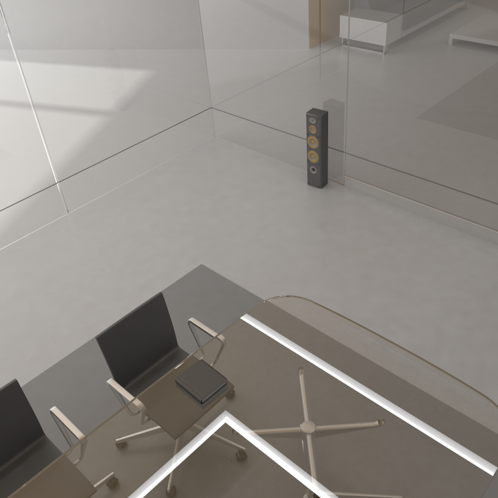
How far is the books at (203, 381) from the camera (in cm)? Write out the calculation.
Endpoints: (187, 368), (216, 393)
True size ≈ 17.3 cm
Apparent size = sqrt((216 - 187)^2 + (393 - 368)^2) = 38 px
Focal length ≈ 580 px
Distance from the camera = focal length * true size / apparent size = 580 * 17.3 / 38 = 264.1 cm
